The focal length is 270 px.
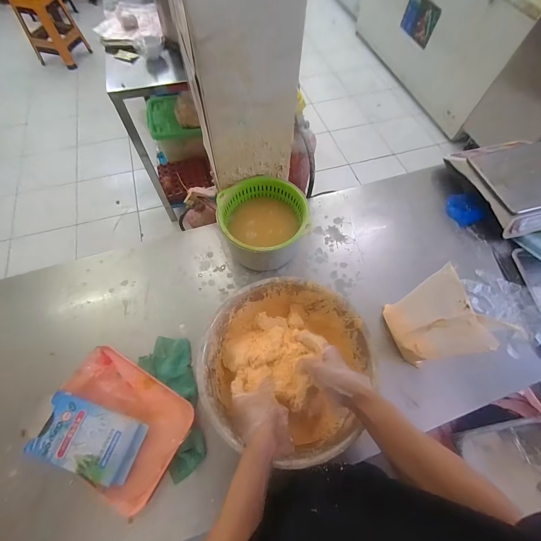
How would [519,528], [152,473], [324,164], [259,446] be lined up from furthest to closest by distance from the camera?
1. [324,164]
2. [152,473]
3. [259,446]
4. [519,528]

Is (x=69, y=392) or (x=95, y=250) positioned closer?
(x=69, y=392)

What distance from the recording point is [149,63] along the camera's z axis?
3.863ft

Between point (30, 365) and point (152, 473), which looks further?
point (30, 365)

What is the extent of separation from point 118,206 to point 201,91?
1.610 metres

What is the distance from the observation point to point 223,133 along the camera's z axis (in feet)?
1.943

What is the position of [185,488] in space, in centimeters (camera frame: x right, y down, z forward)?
(-18.6, 47.7, 59.6)

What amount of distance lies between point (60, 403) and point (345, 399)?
55.8 centimetres

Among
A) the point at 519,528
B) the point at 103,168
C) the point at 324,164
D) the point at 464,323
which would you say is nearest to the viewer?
the point at 519,528

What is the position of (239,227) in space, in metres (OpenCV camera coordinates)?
(-0.080, -0.113, 0.715)

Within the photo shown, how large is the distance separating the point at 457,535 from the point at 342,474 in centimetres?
14.2

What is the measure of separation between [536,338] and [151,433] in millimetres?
931

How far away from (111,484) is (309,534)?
391 millimetres

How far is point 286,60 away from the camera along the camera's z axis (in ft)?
1.654

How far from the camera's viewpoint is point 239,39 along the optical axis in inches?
18.14

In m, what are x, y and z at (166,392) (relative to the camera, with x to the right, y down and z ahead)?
(-0.228, 0.267, 0.595)

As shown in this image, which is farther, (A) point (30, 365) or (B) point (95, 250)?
(B) point (95, 250)

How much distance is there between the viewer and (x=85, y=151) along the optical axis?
191.0 cm

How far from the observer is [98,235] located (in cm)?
175.4

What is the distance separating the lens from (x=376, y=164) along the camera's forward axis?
1.945 meters

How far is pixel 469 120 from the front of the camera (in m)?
1.936

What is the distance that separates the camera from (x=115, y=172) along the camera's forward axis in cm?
194.3

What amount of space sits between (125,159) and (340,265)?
189.3cm
